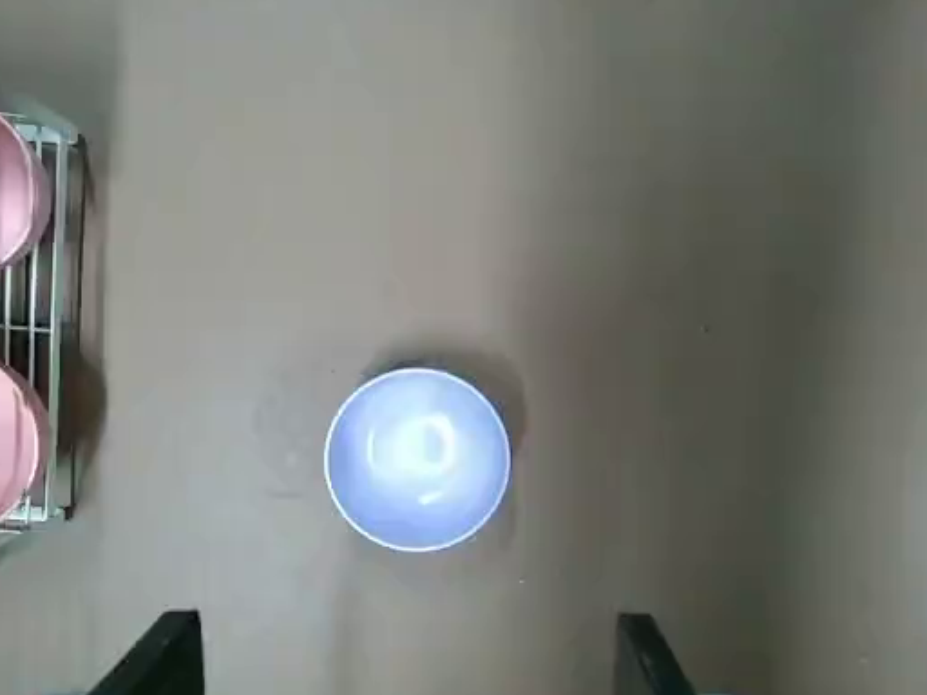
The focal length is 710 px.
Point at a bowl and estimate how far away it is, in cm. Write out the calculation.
Position in the image: (417, 460)
Endpoints: (324, 459), (509, 459)
Apparent size = 509 - 324 = 185 px
Real size ≈ 13.9 cm
Distance = focal length · real size / apparent size = 710 · 13.9 / 185 = 53.3 cm
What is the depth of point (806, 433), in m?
0.58
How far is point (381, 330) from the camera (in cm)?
56.8
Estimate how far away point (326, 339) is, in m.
0.57
